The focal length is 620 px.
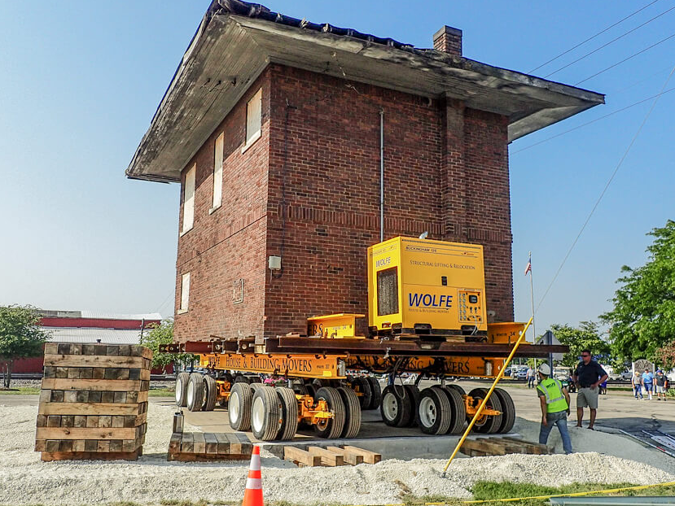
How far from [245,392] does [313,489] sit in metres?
5.16

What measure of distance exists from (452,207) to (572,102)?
3823 mm

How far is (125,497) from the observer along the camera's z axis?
20.8 feet

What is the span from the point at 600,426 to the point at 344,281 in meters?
7.73

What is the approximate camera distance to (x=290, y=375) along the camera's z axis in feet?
36.8

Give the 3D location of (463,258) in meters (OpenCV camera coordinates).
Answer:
(2.22, 0.09, 10.88)

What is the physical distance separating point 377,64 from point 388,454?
7410mm

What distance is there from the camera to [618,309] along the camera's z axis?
37929 mm

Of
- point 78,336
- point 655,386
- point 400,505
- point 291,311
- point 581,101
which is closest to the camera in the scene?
point 400,505

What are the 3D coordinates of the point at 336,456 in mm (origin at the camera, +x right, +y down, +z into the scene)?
(-11, 2791, 8477)

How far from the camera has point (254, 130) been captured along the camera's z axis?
12888 mm

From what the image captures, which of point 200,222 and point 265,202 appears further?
point 200,222

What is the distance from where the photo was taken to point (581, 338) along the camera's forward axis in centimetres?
4781

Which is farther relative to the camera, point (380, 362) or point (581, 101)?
point (581, 101)

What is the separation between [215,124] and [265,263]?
5.73m

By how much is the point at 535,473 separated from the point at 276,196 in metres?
6.57

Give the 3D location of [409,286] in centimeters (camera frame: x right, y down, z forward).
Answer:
(119, 56, 1029)

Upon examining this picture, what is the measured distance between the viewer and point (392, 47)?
11548 millimetres

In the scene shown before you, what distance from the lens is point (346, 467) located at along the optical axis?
25.8 feet

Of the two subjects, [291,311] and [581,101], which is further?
[581,101]

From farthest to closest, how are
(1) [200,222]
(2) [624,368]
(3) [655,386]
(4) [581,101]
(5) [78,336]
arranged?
(5) [78,336] > (2) [624,368] > (3) [655,386] > (1) [200,222] > (4) [581,101]

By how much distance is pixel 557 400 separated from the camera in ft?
33.4

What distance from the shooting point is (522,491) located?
7.14 meters
